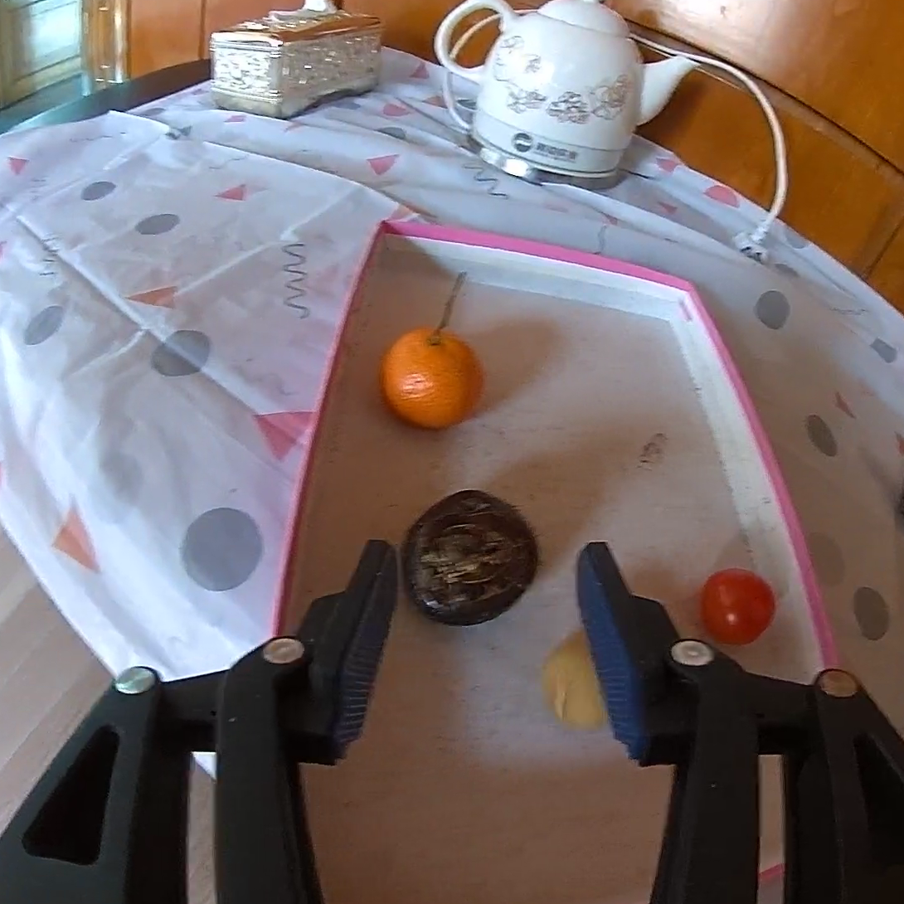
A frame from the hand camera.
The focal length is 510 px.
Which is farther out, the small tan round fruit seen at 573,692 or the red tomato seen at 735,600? red tomato
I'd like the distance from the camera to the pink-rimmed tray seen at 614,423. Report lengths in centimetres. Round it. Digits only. 24
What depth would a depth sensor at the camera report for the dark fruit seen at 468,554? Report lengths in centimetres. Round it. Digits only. 15
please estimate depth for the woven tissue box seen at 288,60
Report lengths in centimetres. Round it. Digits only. 38
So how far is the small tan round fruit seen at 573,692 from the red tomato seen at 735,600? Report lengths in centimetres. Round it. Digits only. 7
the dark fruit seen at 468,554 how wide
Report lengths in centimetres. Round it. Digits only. 4
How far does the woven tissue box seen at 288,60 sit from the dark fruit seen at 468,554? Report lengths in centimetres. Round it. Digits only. 49
